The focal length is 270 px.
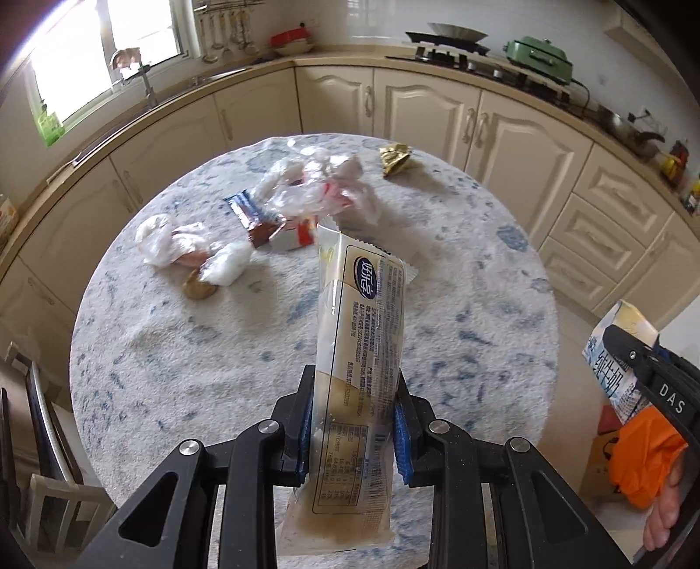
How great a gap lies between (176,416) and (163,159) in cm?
87.7

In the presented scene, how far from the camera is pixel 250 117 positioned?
82.9 cm

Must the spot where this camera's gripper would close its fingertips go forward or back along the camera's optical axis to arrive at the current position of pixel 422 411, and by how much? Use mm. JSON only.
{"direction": "back", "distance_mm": 41}

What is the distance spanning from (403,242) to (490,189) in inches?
33.91

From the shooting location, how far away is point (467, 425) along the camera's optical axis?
0.536ft

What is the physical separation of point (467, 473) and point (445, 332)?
154 millimetres

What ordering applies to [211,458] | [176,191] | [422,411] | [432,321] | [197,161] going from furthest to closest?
[197,161] → [176,191] → [432,321] → [422,411] → [211,458]

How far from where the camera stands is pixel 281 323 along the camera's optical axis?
211 mm

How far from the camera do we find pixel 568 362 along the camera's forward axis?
0.860 meters

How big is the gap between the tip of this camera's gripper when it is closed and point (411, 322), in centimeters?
9.3

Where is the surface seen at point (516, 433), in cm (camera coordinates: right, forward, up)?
(12.1, 15.6, -9.3)

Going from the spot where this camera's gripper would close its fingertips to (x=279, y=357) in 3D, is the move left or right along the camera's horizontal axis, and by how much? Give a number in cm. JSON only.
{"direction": "left", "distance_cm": 5.2}

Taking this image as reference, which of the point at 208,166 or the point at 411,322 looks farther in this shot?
the point at 208,166

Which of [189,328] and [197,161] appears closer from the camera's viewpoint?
[189,328]

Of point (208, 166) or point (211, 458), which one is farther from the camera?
point (208, 166)

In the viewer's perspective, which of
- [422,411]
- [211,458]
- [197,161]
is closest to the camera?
[211,458]

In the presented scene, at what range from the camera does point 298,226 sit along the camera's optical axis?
236 millimetres

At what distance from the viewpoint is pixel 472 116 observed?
0.679m

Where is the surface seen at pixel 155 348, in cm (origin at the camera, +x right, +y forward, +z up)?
(-17.8, 19.9, -3.8)

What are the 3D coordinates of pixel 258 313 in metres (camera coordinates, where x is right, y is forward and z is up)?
(-0.076, 0.217, -0.006)

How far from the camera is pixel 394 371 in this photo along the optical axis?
0.335 ft

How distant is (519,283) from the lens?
0.742 ft

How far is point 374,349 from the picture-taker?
100 mm

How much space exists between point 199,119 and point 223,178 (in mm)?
643

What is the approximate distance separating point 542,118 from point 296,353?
94.6cm

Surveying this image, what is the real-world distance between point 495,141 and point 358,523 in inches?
40.17

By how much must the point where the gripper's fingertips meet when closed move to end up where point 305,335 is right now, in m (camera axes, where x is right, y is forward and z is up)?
(-0.034, 0.074, 0.013)
